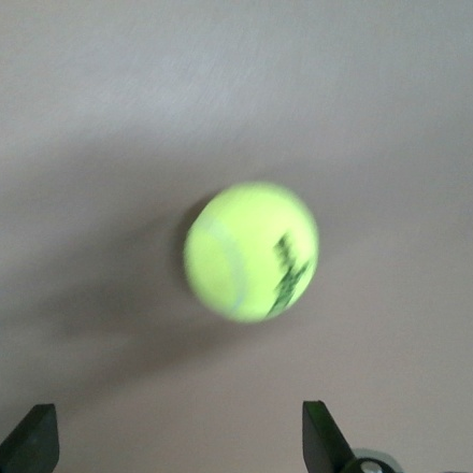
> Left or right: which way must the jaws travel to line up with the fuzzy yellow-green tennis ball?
Right
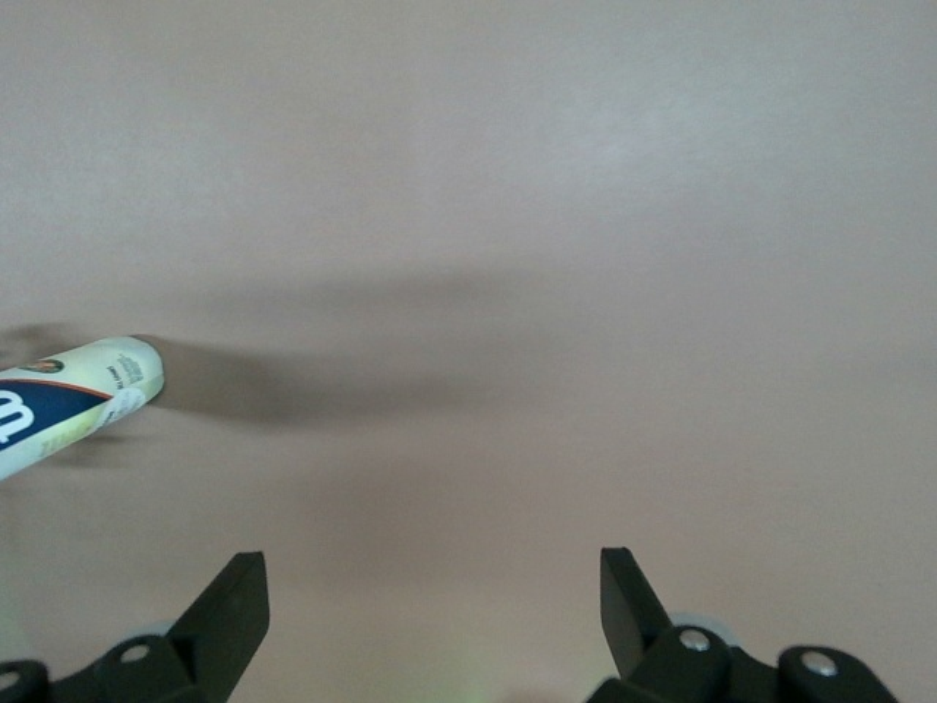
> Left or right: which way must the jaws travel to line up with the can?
Left
